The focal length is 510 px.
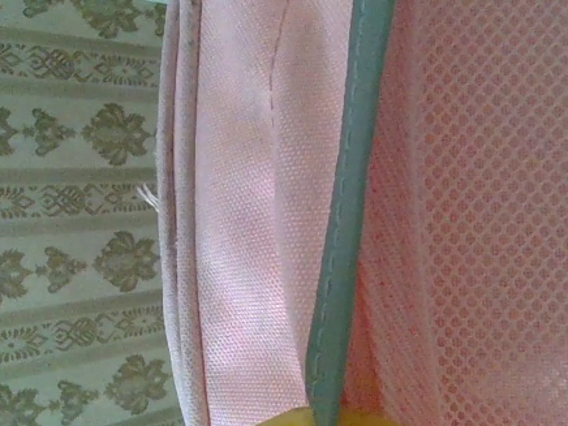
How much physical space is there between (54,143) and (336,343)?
53.3 centimetres

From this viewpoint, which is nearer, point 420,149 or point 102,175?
point 420,149

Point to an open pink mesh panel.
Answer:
[546,185]

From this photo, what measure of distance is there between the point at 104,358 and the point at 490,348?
1.766 feet

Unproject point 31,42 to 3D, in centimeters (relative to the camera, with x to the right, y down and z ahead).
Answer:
(-25.5, -17.2, 53.6)

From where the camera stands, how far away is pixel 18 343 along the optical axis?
517mm

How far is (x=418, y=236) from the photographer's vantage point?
10.0 cm

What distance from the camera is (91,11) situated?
1.868ft

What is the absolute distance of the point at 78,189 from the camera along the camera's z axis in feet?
1.820

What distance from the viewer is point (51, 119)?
543 millimetres

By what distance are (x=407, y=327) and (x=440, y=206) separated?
0.025m

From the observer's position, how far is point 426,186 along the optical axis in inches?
3.94

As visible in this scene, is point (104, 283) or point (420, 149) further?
point (104, 283)

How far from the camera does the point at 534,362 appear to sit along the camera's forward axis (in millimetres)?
93

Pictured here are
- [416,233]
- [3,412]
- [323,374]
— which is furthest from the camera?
[3,412]

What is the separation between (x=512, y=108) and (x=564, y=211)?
2.2 cm

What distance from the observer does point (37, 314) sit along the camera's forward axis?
0.527m

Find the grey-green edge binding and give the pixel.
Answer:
[344, 185]

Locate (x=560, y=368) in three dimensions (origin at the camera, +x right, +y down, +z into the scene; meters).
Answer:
(0.052, 0.029, 0.091)
